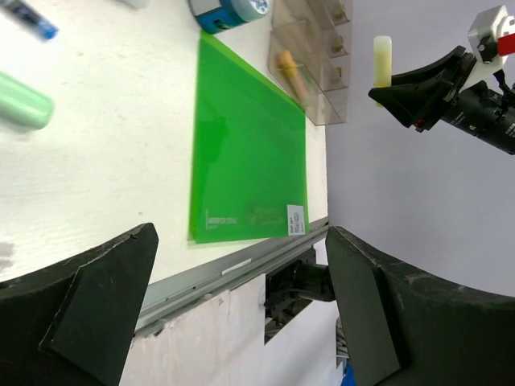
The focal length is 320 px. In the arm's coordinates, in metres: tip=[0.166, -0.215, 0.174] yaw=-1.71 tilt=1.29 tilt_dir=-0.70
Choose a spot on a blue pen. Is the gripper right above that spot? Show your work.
Blue pen: pixel (26, 14)
Where the gripper would land: (54, 226)
Error right in the image ≈ -0.030 m
Error up in the image ≈ 0.139 m
Image right, in the arm's axes = (cos(yaw), sin(yaw)) = (cos(-1.71), sin(-1.71)) = (-0.139, -0.990)
Image up, in the arm's axes = (-sin(yaw), cos(yaw)) = (0.990, -0.139)
Move = error right × image right + error up × image up = -0.030 × (-0.139, -0.990) + 0.139 × (0.990, -0.139) = (0.142, 0.010) m
Goal = tip + move = (0.166, -0.215) + (0.142, 0.010) = (0.308, -0.205) m
Length of the move = √(0.142² + 0.010²) = 0.142 m
Lined up (within 0.02 m)? 0.142 ≥ 0.02, so no
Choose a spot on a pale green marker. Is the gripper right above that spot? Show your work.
Pale green marker: pixel (27, 108)
Where the gripper would land: (54, 226)
Error right in the image ≈ -0.030 m
Error up in the image ≈ 0.076 m
Image right, in the arm's axes = (cos(yaw), sin(yaw)) = (cos(-1.71), sin(-1.71)) = (-0.139, -0.990)
Image up, in the arm's axes = (-sin(yaw), cos(yaw)) = (0.990, -0.139)
Move = error right × image right + error up × image up = -0.030 × (-0.139, -0.990) + 0.076 × (0.990, -0.139) = (0.079, 0.019) m
Goal = tip + move = (0.166, -0.215) + (0.079, 0.019) = (0.245, -0.196) m
Length of the move = √(0.079² + 0.019²) = 0.081 m
Lined up (within 0.02 m)? 0.081 ≥ 0.02, so no
